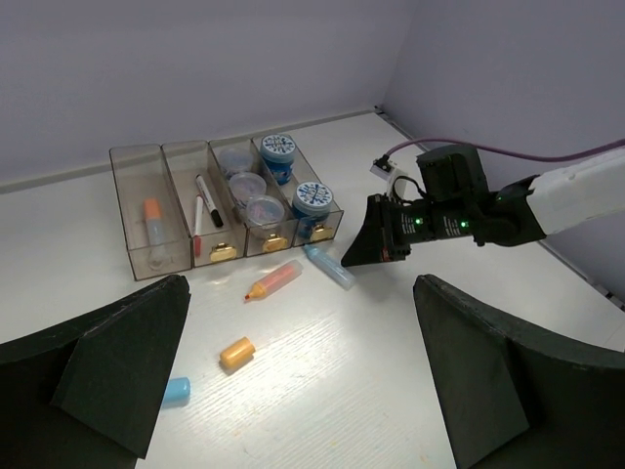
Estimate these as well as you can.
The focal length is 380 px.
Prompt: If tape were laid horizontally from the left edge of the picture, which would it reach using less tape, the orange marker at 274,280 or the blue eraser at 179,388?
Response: the blue eraser

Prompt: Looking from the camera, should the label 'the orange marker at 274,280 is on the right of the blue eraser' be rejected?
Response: no

